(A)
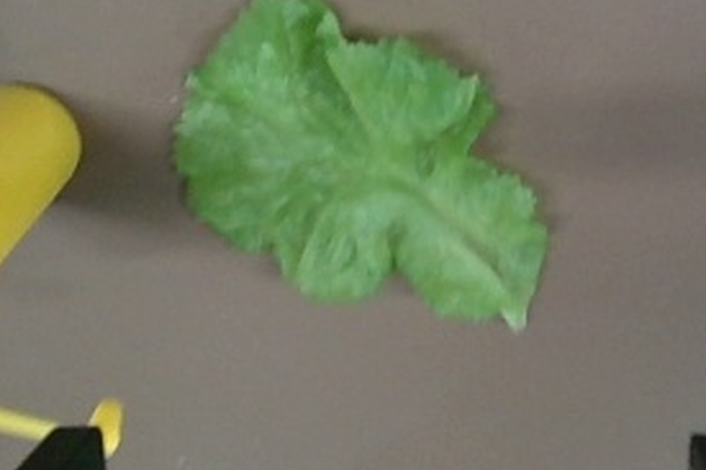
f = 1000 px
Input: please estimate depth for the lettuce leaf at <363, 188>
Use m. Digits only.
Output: 0.383
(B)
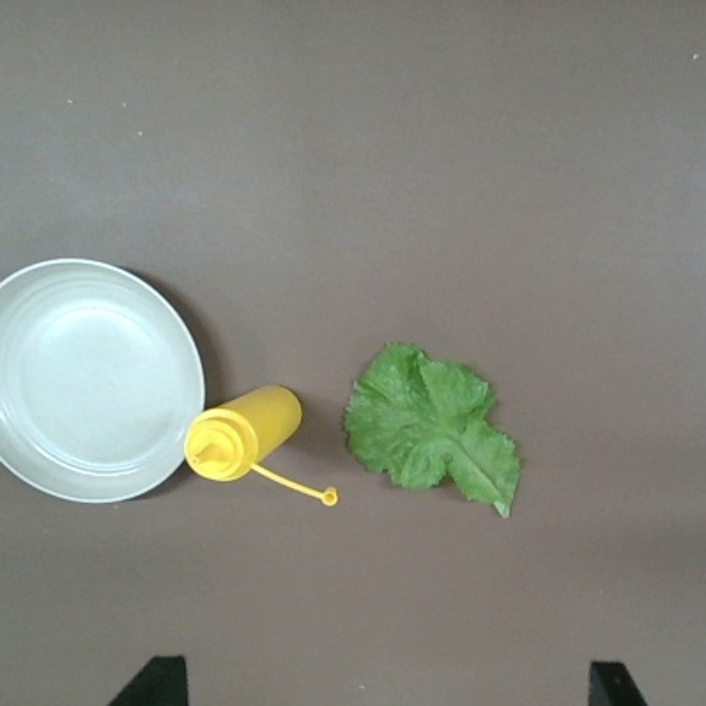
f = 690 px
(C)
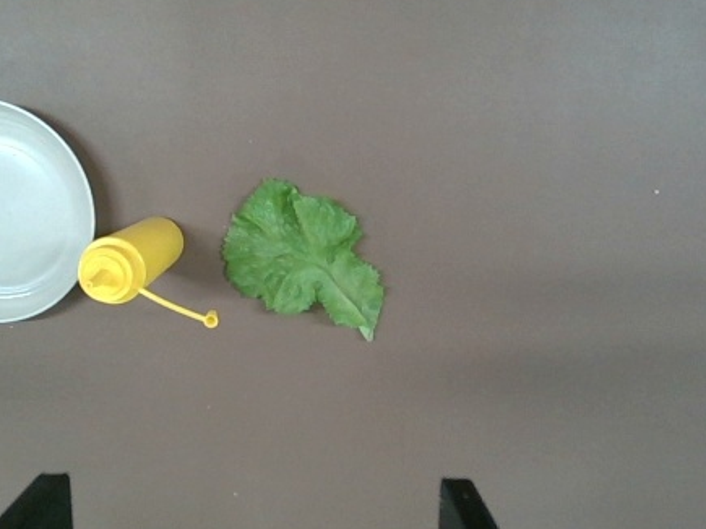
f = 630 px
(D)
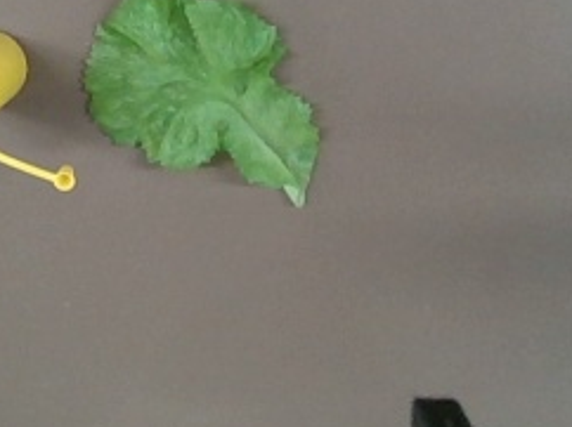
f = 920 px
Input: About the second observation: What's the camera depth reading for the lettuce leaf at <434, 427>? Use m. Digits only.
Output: 0.563
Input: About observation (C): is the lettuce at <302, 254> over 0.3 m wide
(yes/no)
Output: no
